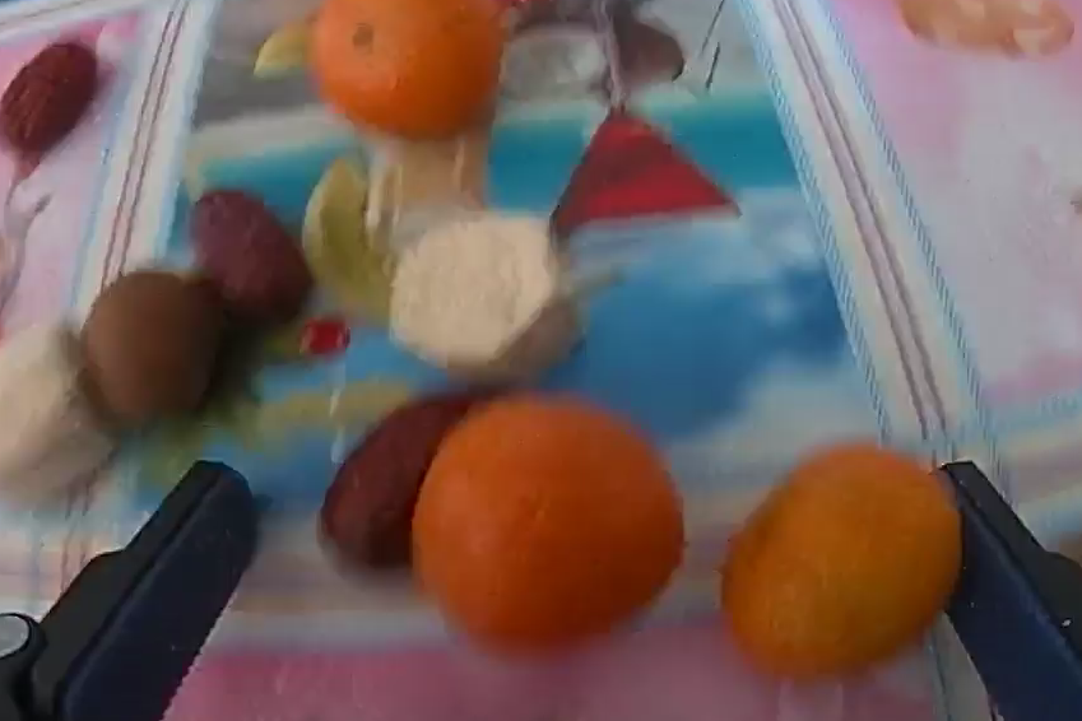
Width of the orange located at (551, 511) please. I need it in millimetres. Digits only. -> 33
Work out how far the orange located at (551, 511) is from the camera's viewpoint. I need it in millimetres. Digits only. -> 86
